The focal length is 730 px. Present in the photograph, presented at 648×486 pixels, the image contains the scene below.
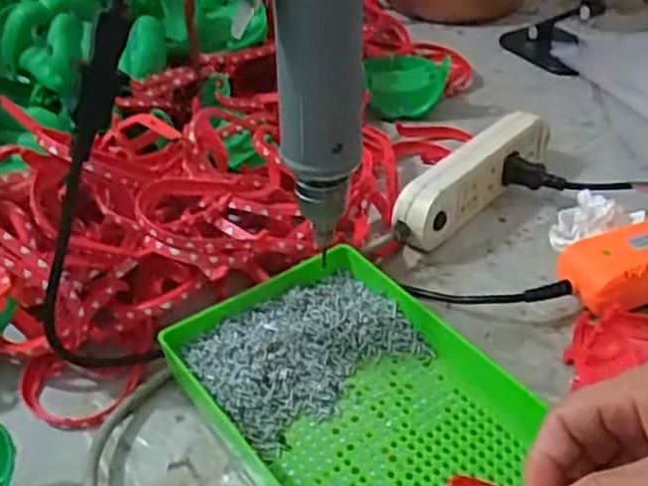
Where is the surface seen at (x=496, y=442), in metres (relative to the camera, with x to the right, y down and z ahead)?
(0.097, 0.113, 0.410)

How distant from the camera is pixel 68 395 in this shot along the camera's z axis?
0.473m

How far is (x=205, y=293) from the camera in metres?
0.493

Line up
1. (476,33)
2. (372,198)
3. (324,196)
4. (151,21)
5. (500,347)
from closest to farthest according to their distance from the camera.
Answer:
(324,196) → (500,347) → (372,198) → (151,21) → (476,33)

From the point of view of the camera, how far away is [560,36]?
886 millimetres

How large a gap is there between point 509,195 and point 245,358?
0.293 m

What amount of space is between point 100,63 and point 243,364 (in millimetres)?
187

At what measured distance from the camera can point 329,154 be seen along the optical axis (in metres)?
0.295

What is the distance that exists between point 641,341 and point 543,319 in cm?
6.6

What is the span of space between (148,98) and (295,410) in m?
0.347

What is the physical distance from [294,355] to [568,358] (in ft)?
0.585

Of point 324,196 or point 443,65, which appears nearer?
point 324,196

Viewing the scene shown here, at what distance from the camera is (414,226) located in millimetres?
555

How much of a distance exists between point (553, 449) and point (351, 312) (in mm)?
205

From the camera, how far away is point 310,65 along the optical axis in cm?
27.7

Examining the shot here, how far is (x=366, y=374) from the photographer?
1.487ft

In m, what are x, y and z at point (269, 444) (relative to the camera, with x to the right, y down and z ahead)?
(-0.031, 0.114, 0.414)

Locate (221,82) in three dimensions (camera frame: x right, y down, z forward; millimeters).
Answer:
(-94, -147, 672)

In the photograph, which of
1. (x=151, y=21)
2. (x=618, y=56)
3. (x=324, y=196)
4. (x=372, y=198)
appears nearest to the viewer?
(x=324, y=196)

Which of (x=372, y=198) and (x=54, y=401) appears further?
(x=372, y=198)

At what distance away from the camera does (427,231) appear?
1.838ft

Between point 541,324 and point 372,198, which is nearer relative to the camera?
point 541,324

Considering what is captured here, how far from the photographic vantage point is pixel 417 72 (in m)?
0.798
